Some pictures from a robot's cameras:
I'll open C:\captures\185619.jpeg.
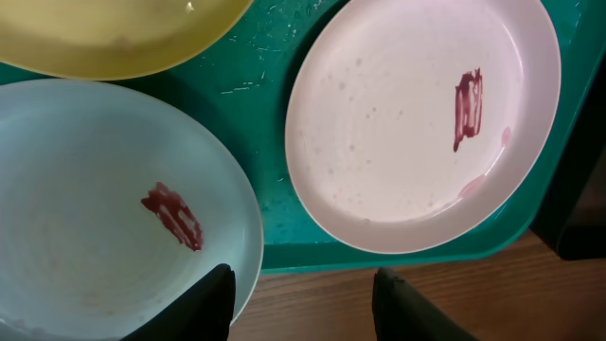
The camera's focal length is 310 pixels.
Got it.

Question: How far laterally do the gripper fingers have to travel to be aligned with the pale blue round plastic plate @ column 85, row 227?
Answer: Roughly 13.0 centimeters to the left.

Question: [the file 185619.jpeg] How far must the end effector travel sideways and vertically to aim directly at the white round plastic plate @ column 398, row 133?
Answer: Jog 6.4 centimeters to the right and 0.3 centimeters up.

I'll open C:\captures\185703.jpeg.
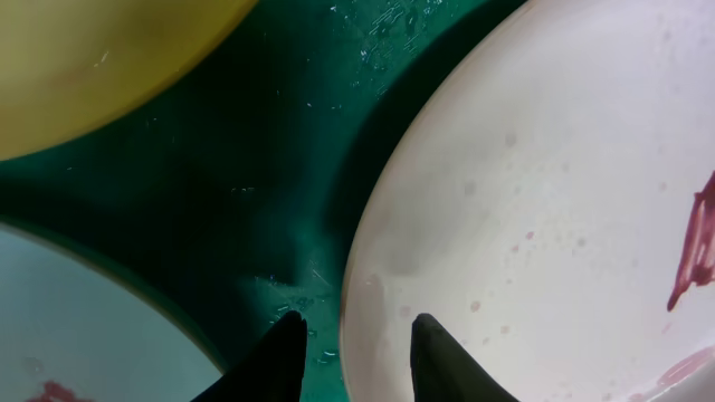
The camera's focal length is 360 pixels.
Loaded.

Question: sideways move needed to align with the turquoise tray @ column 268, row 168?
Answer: 2.2 centimeters to the left, approximately.

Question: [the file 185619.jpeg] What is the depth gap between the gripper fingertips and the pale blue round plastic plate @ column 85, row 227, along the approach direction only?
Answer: 7.7 centimeters ahead.

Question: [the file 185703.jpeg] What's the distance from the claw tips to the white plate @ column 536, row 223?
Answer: approx 6.4 centimeters

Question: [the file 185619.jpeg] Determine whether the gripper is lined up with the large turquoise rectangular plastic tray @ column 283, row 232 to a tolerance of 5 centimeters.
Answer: no

